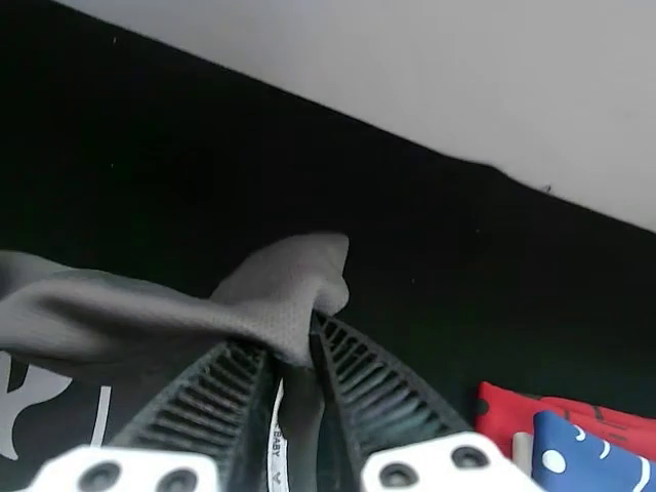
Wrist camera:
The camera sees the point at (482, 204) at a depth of 338 mm.
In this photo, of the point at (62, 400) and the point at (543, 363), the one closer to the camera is the point at (62, 400).
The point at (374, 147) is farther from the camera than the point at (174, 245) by 56 mm.
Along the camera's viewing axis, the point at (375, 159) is 337 mm out.
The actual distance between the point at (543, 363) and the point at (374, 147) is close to 185 mm.
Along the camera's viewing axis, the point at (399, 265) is 307 mm out.
